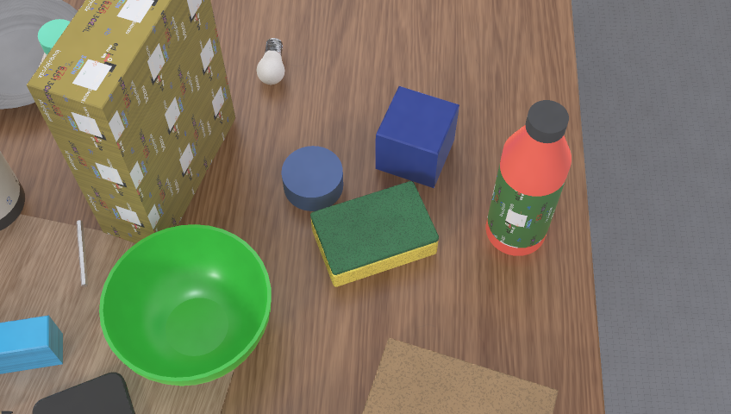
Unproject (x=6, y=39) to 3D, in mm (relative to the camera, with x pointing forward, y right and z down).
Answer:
(924, -364, -170)

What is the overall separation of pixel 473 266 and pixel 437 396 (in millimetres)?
134

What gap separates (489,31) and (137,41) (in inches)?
16.16

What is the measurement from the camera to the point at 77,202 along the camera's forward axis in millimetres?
832

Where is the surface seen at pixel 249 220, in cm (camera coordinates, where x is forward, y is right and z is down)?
(82.2, -10.5, 1.2)

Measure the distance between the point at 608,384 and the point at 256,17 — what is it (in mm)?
889

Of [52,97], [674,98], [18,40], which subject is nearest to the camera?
[52,97]

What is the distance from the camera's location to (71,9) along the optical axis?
91.9 cm

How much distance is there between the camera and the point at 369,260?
2.520 feet

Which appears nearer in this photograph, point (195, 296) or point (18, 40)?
point (195, 296)

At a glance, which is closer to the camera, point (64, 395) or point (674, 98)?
point (64, 395)

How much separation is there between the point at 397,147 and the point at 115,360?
30.0 cm

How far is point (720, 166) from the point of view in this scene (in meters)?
1.700

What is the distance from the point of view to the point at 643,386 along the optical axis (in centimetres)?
148.5

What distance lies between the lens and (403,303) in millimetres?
781

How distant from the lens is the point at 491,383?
0.717 meters

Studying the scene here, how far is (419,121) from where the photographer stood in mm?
806
